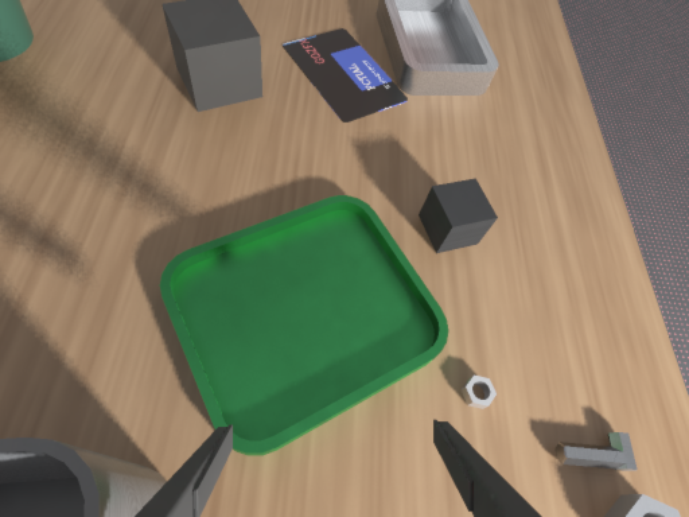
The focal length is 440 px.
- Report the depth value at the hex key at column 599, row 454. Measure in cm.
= 19.3
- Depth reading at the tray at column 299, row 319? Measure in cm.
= 21.0
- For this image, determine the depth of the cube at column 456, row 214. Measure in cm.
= 22.4
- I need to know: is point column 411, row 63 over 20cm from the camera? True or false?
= True
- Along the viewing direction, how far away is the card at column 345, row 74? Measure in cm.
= 30.6
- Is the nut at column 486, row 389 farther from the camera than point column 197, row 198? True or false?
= False
